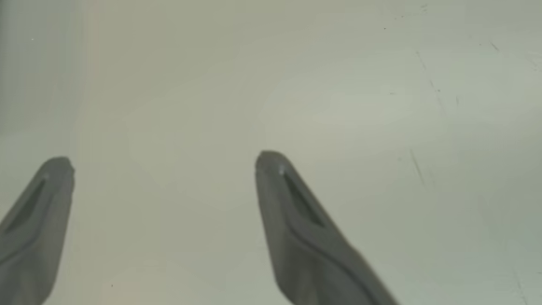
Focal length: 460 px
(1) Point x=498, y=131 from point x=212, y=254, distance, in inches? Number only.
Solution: 11.1
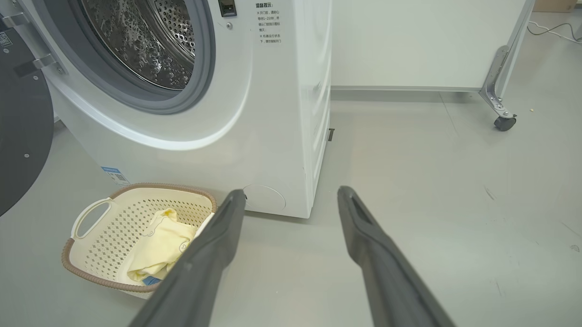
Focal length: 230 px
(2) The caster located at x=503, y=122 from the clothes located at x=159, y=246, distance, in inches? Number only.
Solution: 42.9
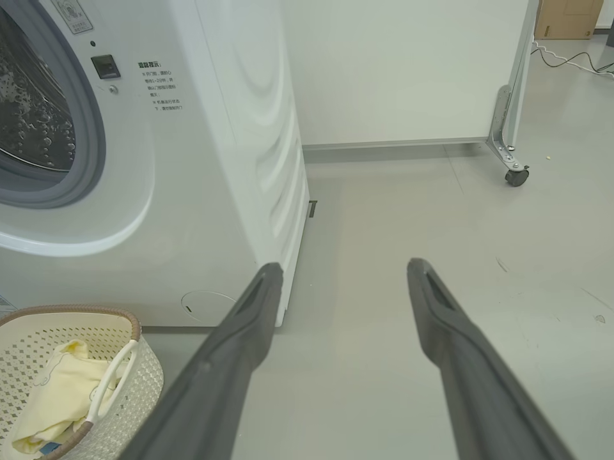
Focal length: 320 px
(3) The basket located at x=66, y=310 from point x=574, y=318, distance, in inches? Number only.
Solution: 35.1
